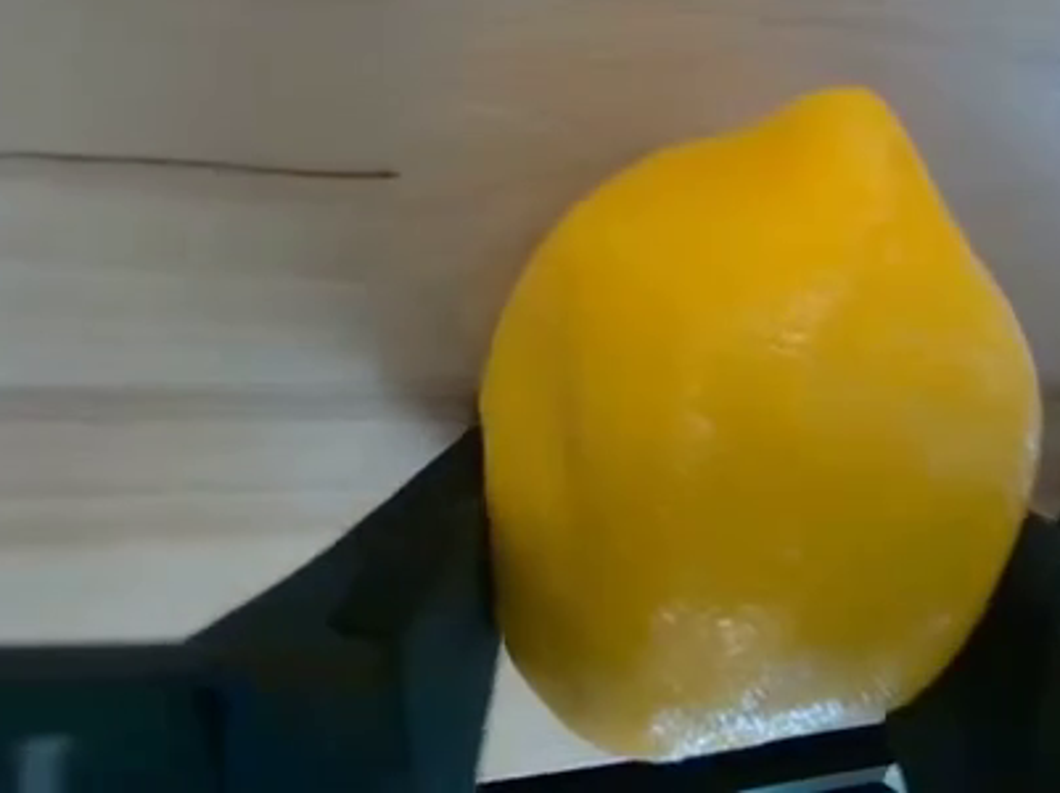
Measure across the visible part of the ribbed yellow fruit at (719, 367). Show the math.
Actual size ≈ 5.5 cm
Edges: (642, 161), (851, 720)
Size in pixels = √((851 − 642)² + (720 − 161)²) = 597 px
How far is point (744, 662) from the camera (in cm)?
7.4
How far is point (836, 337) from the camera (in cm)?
6.8
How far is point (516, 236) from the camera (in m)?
0.094
